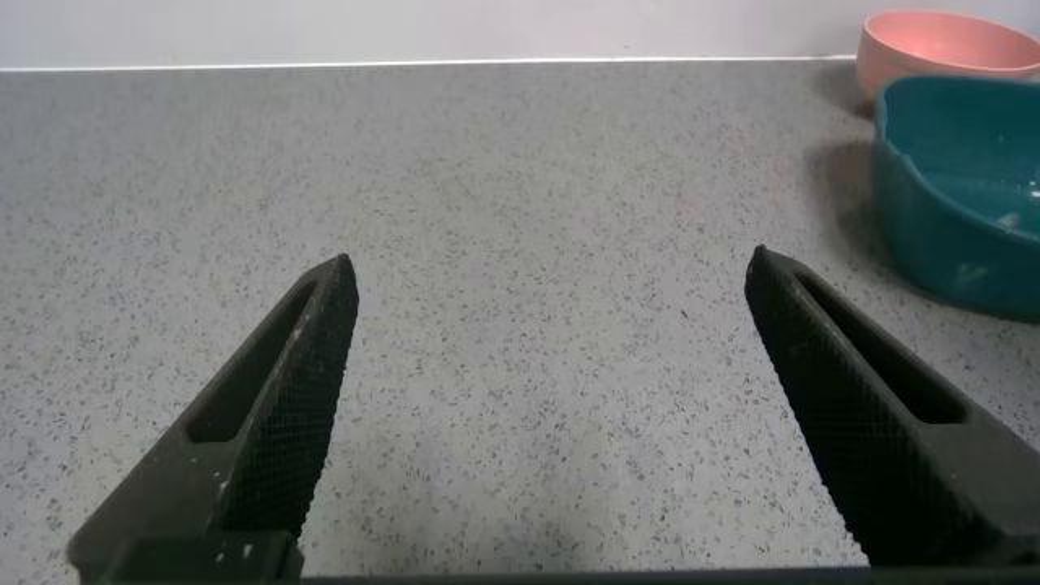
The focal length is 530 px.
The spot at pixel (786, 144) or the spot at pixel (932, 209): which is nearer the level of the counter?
The spot at pixel (786, 144).
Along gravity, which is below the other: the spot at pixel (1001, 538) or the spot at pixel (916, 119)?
The spot at pixel (916, 119).
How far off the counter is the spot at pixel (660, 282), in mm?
Around 0 mm.
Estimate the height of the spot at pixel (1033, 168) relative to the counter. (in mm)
Around 24 mm.
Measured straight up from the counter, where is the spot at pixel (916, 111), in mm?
Around 55 mm.
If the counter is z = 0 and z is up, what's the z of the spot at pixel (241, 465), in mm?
Around 173 mm.
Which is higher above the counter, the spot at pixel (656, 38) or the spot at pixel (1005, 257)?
The spot at pixel (1005, 257).
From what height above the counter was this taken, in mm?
Around 241 mm.
